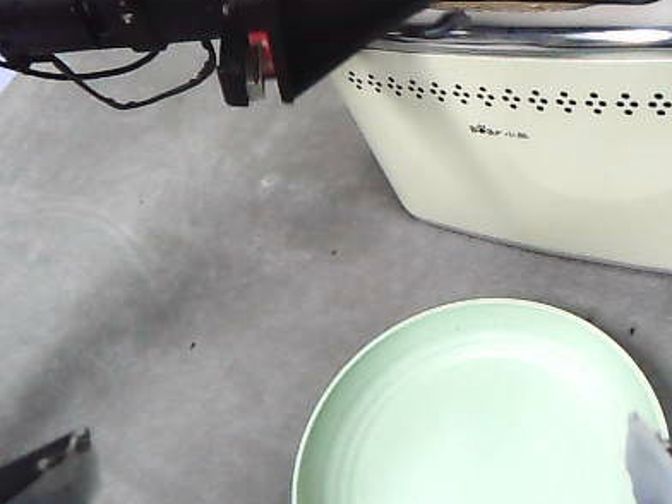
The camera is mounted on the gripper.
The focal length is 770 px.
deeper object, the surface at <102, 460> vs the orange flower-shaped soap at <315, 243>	Not visible.
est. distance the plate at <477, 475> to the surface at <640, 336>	11.9 centimetres.
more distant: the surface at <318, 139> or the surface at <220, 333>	The surface at <318, 139>.
